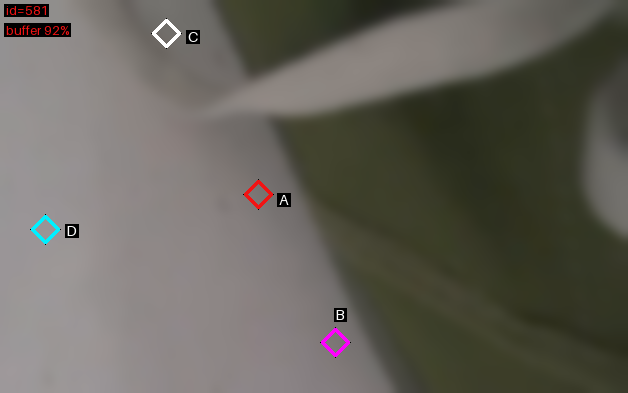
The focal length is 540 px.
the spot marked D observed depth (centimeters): 12
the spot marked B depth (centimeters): 13
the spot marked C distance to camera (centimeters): 13
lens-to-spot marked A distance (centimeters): 13
